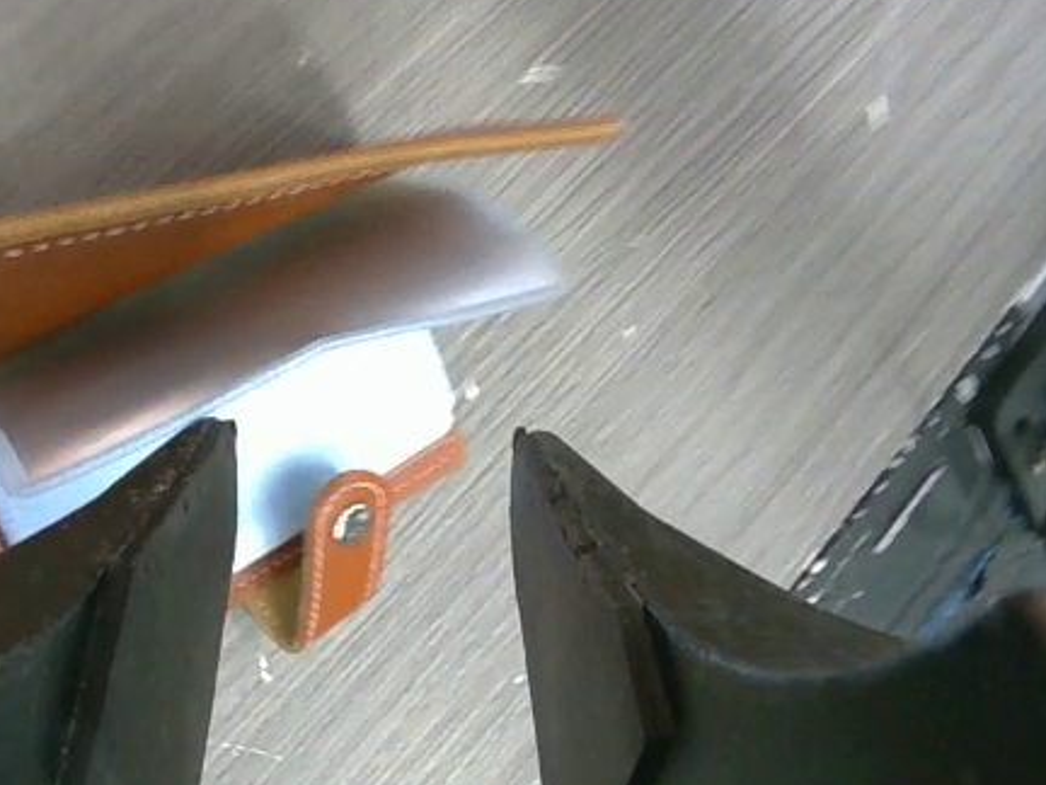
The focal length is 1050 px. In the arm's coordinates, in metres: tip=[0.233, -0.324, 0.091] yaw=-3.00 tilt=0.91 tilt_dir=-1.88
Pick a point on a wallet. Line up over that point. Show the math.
Wallet: pixel (240, 299)
Spot straight below the gripper: (194, 381)
Error right in the picture: about -0.008 m, ignoring height (the point only appears right of the landing spot because of the viewpoint)
Error up in the picture: about 0.019 m
Picture right, in the arm's axes = (cos(yaw), sin(yaw)) = (cos(-3.00), sin(-3.00)) = (-0.990, -0.141)
Picture up, in the arm's axes = (-sin(yaw), cos(yaw)) = (0.141, -0.990)
Move = error right * picture right + error up * picture up = -0.008 * (-0.990, -0.141) + 0.019 * (0.141, -0.990) = (0.011, -0.018) m
Target = tip + move = (0.233, -0.324) + (0.011, -0.018) = (0.244, -0.342) m
Length of the move = sqrt(0.011^2 + (-0.018)^2) = 0.021 m
Lined up before the move (within 0.02 m)? 0.021 >= 0.02, so no
